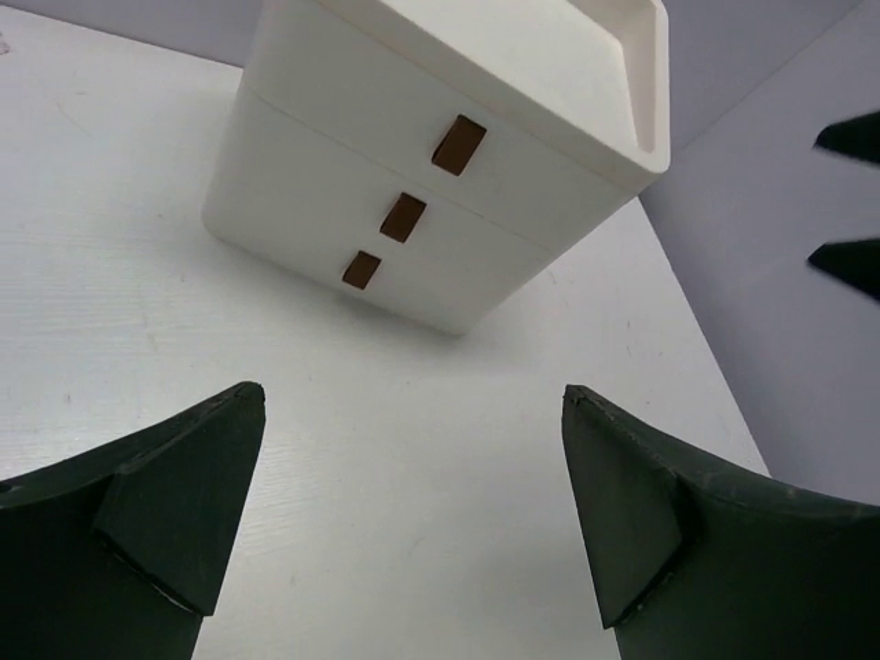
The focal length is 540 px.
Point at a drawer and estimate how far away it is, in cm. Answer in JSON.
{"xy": [316, 68], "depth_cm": 31.0}
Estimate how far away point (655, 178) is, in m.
0.35
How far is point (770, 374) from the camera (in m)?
0.76
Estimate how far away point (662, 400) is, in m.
0.66
